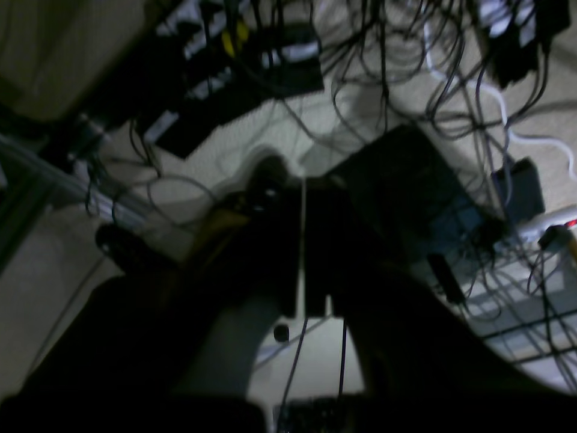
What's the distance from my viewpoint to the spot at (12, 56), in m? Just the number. 0.227
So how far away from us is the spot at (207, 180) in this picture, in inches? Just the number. 11.3
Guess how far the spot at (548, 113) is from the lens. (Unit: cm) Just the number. 22.9
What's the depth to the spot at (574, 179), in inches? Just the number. 10.4
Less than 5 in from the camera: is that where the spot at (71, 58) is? No
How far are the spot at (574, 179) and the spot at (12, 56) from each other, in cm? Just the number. 43.8
